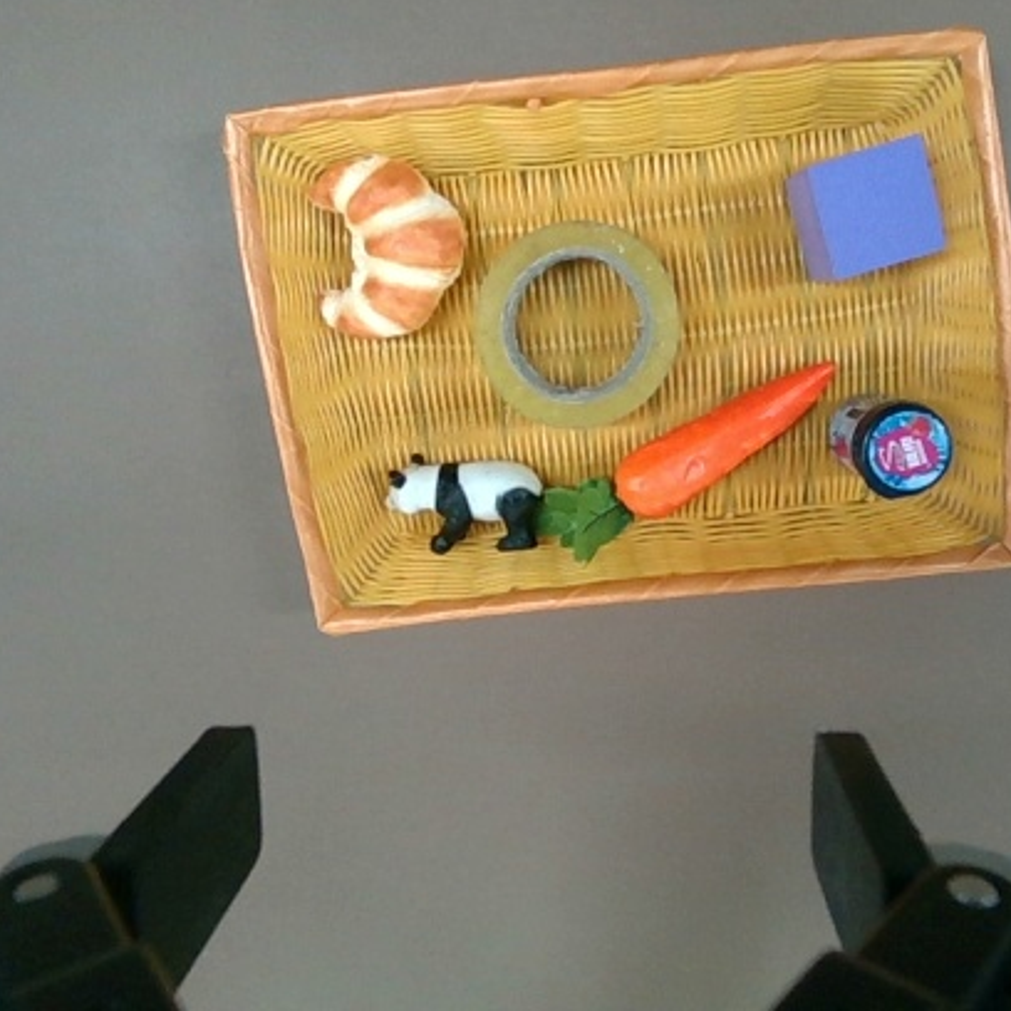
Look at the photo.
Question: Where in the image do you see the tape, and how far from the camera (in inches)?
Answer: (496, 333), 20.4 in

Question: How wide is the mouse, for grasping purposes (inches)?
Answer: This photo doesn't show any mouse.

